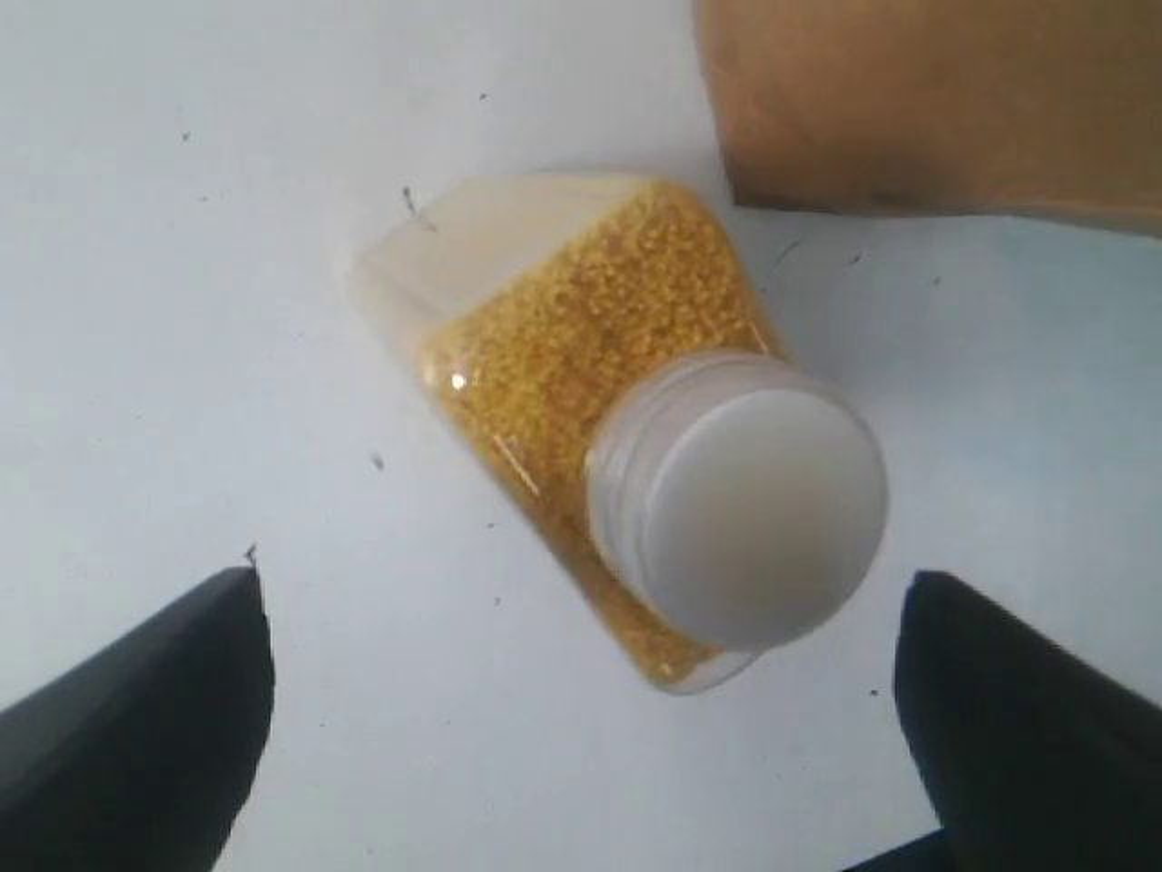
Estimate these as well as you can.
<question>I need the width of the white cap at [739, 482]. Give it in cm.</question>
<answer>4.2 centimetres</answer>
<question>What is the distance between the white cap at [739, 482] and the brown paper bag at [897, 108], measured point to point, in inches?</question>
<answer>3.8 inches</answer>
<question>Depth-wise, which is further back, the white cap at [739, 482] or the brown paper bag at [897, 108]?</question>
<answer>The brown paper bag</answer>
